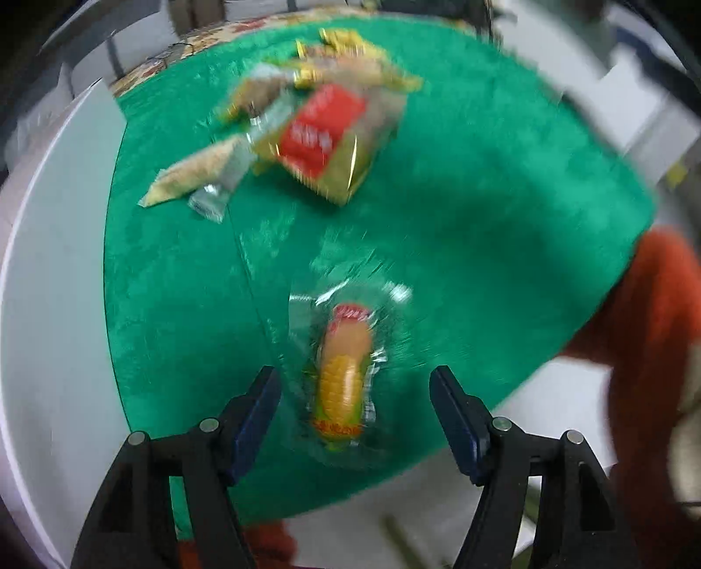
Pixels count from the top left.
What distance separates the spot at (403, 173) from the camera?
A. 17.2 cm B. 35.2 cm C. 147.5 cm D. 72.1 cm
A

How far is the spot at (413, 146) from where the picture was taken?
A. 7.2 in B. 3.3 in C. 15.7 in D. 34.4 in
A

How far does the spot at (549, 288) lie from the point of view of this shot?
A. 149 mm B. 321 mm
A

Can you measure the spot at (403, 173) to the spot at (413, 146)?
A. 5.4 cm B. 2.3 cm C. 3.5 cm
C

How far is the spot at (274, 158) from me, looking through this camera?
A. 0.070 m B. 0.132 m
B

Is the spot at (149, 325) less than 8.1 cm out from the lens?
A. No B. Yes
A

